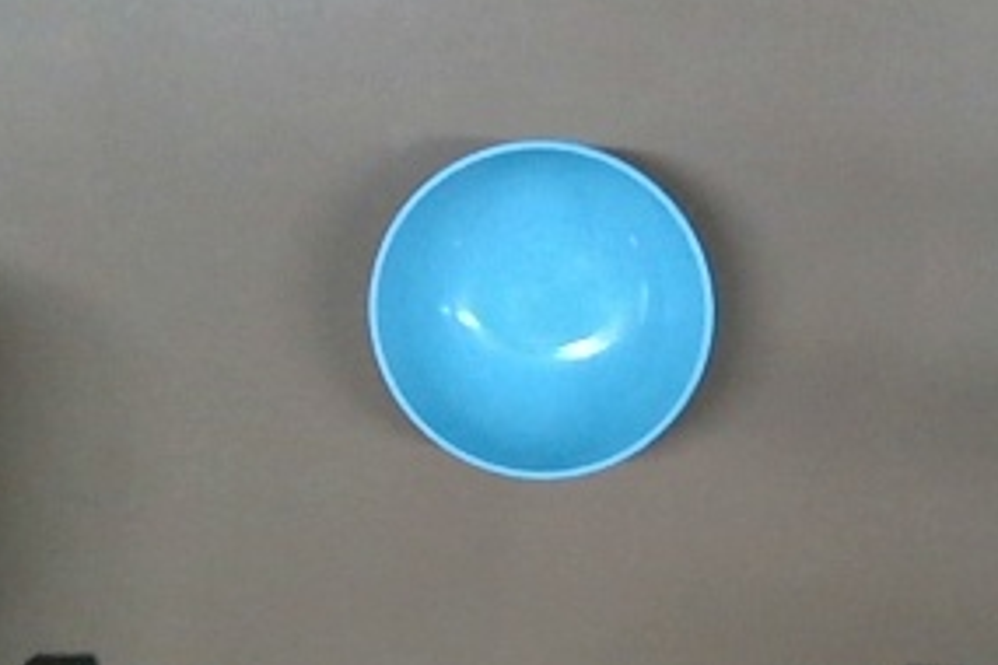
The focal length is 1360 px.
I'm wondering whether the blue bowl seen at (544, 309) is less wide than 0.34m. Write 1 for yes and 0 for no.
1
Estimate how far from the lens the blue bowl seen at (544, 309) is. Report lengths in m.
0.582m
